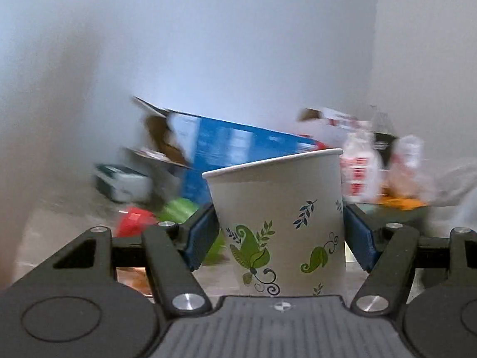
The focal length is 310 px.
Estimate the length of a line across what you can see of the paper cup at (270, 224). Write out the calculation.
Real size ≈ 5.3 cm
Edge pixels: (220, 227), (343, 221)
Apparent size = √((343 - 220)² + (227 - 221)²) = 123 px
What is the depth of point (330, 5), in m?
1.103
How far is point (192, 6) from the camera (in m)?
0.790
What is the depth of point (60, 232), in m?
0.349
